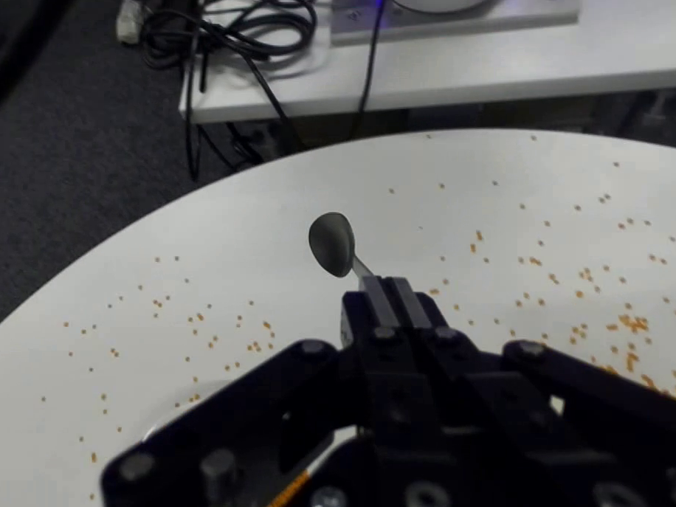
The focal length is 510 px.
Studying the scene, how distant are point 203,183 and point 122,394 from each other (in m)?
1.090

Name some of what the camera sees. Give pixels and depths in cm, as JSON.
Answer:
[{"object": "metal base plate", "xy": [455, 25], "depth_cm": 54.7}]

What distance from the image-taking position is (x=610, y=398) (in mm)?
108

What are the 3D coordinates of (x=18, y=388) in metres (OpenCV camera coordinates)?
(-0.318, 0.135, 0.475)

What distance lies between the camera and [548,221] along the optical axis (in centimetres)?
48.3

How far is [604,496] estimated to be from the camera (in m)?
0.073

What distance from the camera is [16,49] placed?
1855 millimetres

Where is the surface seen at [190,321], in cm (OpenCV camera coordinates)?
(-14.5, 6.7, 48.3)

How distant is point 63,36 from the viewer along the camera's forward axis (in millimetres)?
1847

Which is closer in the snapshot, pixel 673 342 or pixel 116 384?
pixel 673 342

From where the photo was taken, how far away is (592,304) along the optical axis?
0.447 meters

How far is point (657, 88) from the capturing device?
1.709 feet

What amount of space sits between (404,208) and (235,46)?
26.1cm

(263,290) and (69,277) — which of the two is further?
(69,277)

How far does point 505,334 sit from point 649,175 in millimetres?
204

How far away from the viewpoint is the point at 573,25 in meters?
0.537

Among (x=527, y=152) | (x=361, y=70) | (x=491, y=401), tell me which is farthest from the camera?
(x=361, y=70)

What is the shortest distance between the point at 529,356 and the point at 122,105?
5.924 ft
